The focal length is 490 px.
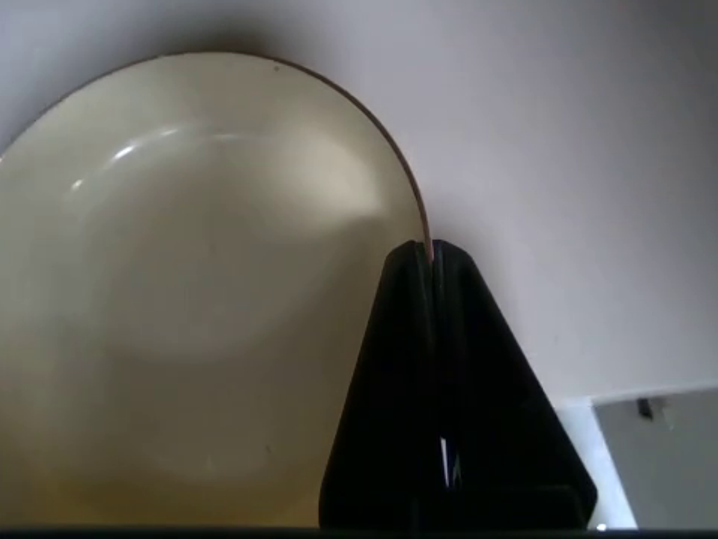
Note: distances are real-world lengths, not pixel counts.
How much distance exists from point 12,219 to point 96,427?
0.069m

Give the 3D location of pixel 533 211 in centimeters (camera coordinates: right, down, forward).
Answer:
(6.1, -2.0, 16.6)

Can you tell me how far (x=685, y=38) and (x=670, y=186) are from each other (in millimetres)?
57

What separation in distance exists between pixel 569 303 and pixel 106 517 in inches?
6.14

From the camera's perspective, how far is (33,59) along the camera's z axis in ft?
0.665

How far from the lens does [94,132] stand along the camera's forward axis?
156 millimetres

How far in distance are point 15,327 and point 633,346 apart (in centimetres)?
19.6

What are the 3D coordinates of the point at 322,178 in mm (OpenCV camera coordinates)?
(-11, -28, 151)

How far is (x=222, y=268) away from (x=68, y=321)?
5.2 cm

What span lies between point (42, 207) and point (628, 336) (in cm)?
19.3

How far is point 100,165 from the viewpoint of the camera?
0.529ft

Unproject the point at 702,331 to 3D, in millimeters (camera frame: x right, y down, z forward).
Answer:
(114, 21, 153)

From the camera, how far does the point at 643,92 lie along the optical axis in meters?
0.167

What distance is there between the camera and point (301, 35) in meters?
0.188

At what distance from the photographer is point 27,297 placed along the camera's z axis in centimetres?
15.8

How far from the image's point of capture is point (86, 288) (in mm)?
163

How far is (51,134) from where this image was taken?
0.152 m

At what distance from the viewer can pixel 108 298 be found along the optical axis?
0.163 m
